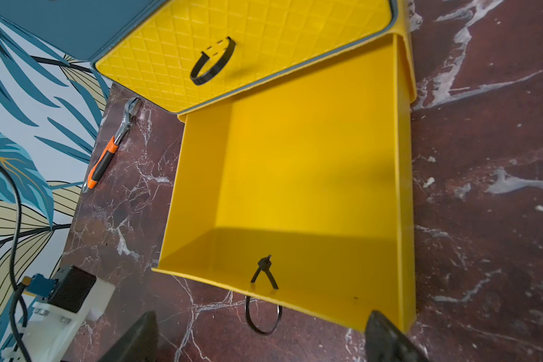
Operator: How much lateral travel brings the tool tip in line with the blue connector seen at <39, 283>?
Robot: Left 18.8 centimeters
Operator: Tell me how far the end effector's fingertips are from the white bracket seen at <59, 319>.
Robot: ~20.9 centimeters
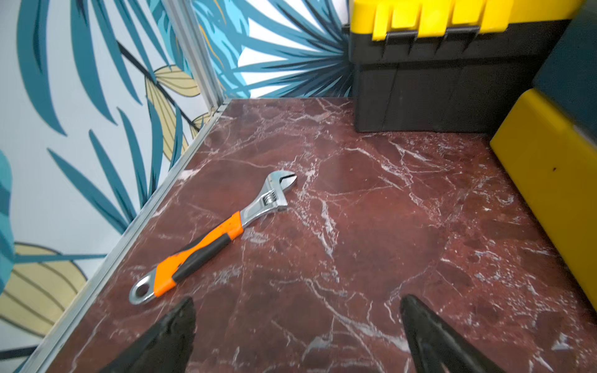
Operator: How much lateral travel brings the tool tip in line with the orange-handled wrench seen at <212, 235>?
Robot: Left 9.1 centimeters
